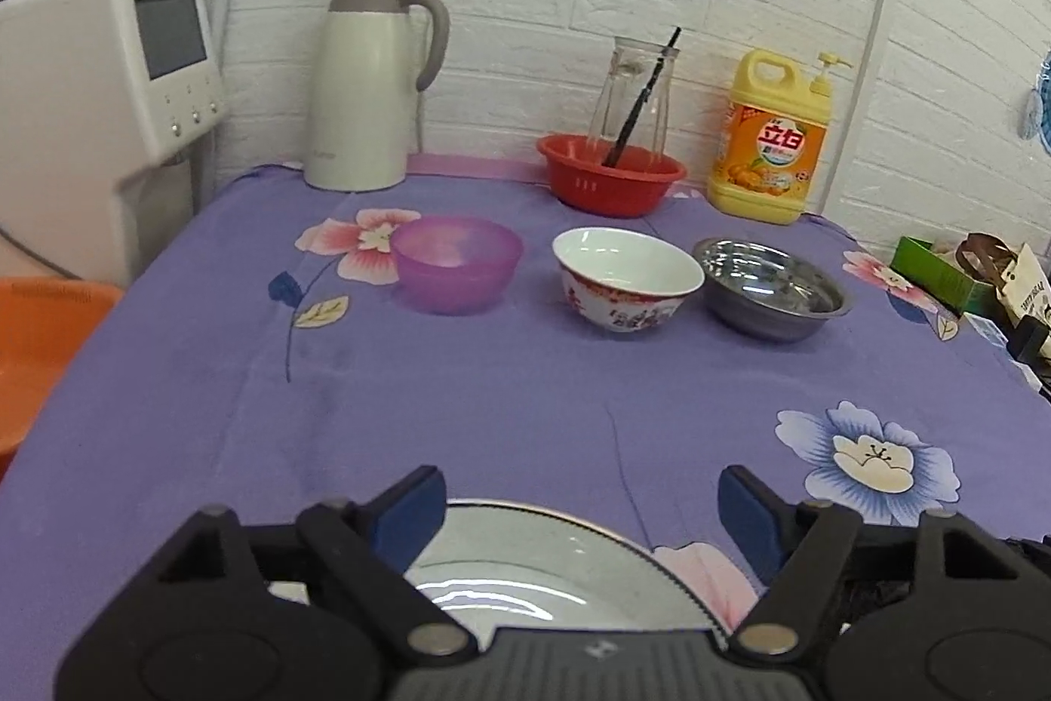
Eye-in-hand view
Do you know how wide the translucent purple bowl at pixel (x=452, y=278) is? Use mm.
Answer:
approximately 84 millimetres
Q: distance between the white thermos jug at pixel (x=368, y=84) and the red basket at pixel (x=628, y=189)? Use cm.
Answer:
approximately 31.4 centimetres
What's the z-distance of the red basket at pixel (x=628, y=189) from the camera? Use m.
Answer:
approximately 0.616 metres
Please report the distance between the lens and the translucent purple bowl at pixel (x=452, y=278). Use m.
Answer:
approximately 0.366 metres
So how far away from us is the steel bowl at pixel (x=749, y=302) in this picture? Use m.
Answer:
approximately 0.416 metres
